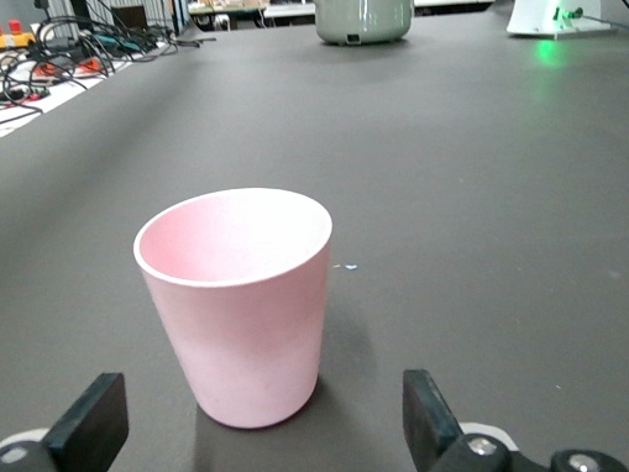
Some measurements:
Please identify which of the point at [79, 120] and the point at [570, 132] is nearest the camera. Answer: the point at [570, 132]
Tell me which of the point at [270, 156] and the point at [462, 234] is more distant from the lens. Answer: the point at [270, 156]
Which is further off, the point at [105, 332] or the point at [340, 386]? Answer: the point at [105, 332]
